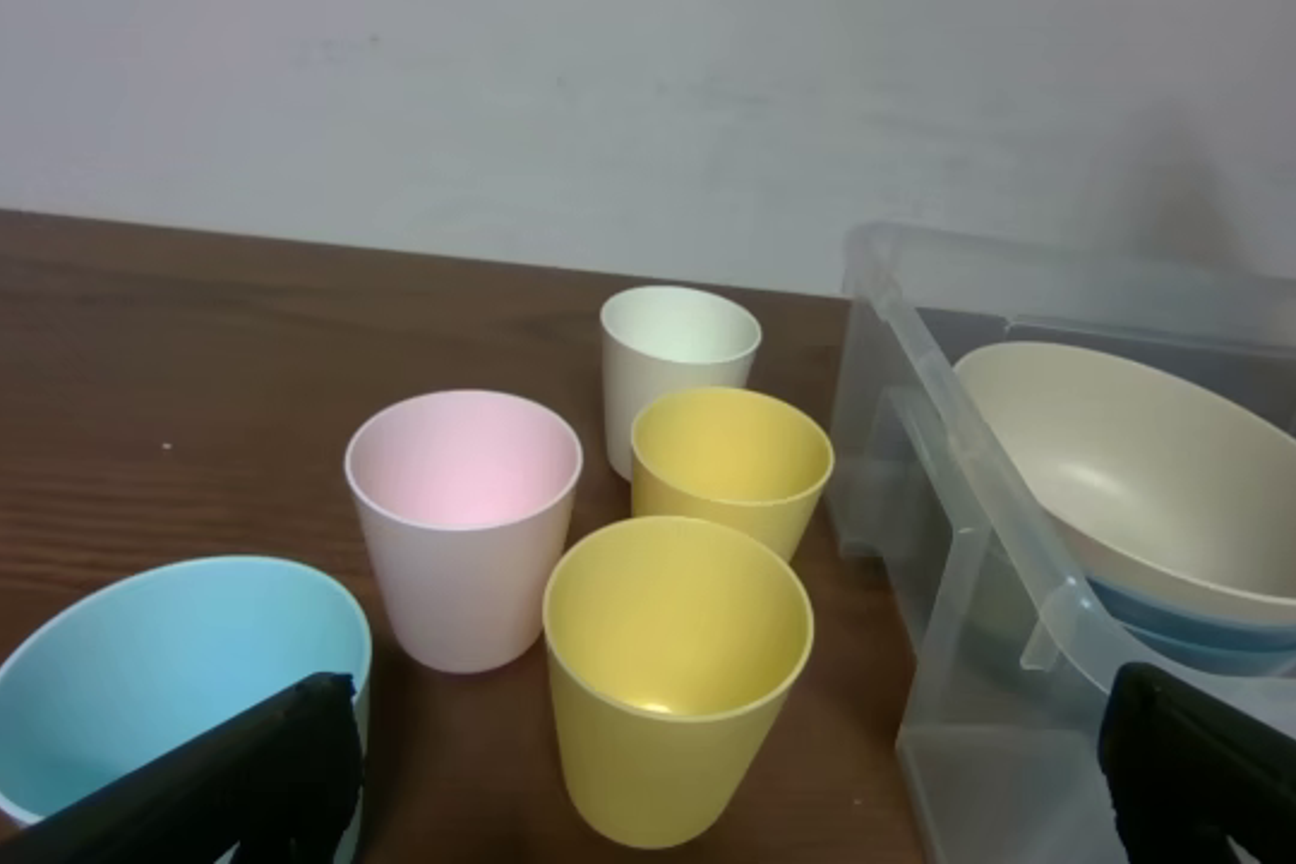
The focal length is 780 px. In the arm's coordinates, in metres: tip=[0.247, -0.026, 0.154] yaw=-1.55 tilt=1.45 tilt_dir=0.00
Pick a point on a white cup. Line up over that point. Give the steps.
White cup: at (680, 334)
Where the gripper would land: below the picture
Gap right in the picture ~ 0.000 m
Gap up in the picture ~ 0.293 m
Picture right, in the arm's axes = (cos(yaw), sin(yaw)) = (cos(-1.55), sin(-1.55)) = (0.021, -1.000)
Picture up, in the arm's axes = (-sin(yaw), cos(yaw)) = (1.000, 0.021)
Move = gap right * picture right + gap up * picture up = 0.000 * (0.021, -1.000) + 0.293 * (1.000, 0.021) = (0.293, 0.006) m
Goal = tip + move = (0.247, -0.026) + (0.293, 0.006) = (0.540, -0.020) m
Distance to move = sqrt(0.293**2 + 0.006**2) = 0.293 m
Lined up to begin with (within 0.02 m)? 0.293 >= 0.02, so no
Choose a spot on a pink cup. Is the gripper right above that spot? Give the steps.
Pink cup: at (462, 466)
Where the gripper would land: below the picture
Gap right in the picture ~ -0.077 m
Gap up in the picture ~ 0.180 m
Picture right, in the arm's axes = (cos(yaw), sin(yaw)) = (cos(-1.55), sin(-1.55)) = (0.021, -1.000)
Picture up, in the arm's axes = (-sin(yaw), cos(yaw)) = (1.000, 0.021)
Move = gap right * picture right + gap up * picture up = -0.077 * (0.021, -1.000) + 0.180 * (1.000, 0.021) = (0.178, 0.081) m
Goal = tip + move = (0.247, -0.026) + (0.178, 0.081) = (0.425, 0.055) m
Distance to move = sqrt(0.178**2 + 0.081**2) = 0.196 m
Lined up (within 0.02 m)? 0.196 >= 0.02, so no
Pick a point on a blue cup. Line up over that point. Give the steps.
Blue cup: at (200, 634)
Where the gripper would land: below the picture
Gap right in the picture ~ -0.121 m
Gap up in the picture ~ 0.084 m
Picture right, in the arm's axes = (cos(yaw), sin(yaw)) = (cos(-1.55), sin(-1.55)) = (0.021, -1.000)
Picture up, in the arm's axes = (-sin(yaw), cos(yaw)) = (1.000, 0.021)
Move = gap right * picture right + gap up * picture up = -0.121 * (0.021, -1.000) + 0.084 * (1.000, 0.021) = (0.081, 0.123) m
Goal = tip + move = (0.247, -0.026) + (0.081, 0.123) = (0.328, 0.097) m
Distance to move = sqrt(0.081**2 + 0.123**2) = 0.147 m
Lined up to begin with (within 0.02 m)? 0.147 >= 0.02, so no
